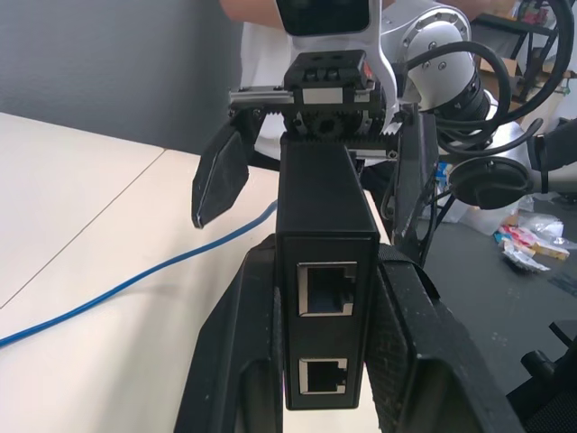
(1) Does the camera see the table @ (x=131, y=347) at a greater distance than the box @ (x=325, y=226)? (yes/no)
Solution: yes
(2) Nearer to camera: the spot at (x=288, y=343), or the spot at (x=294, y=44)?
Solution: the spot at (x=288, y=343)
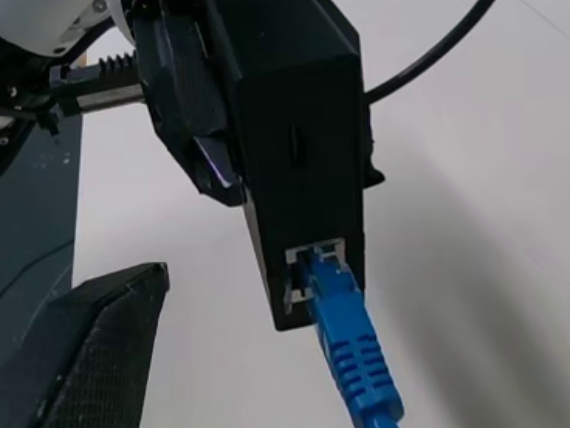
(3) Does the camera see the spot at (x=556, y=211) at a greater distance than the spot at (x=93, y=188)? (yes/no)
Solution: no
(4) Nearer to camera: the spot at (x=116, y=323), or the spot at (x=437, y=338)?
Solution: the spot at (x=116, y=323)
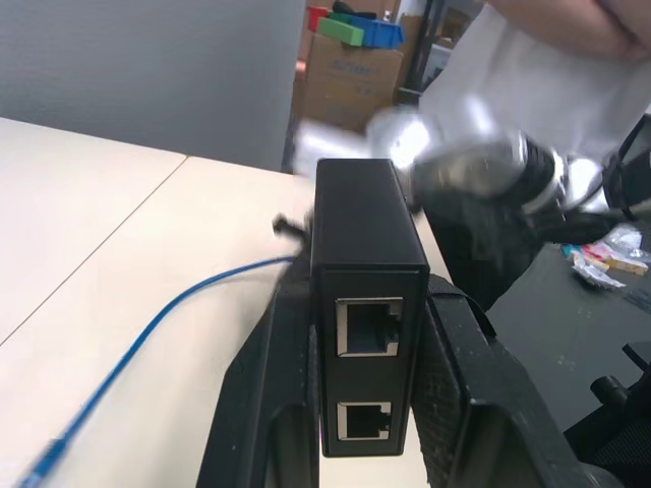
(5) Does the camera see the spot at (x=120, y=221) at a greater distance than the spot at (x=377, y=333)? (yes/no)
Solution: yes
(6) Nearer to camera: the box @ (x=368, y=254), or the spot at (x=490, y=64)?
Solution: the box @ (x=368, y=254)
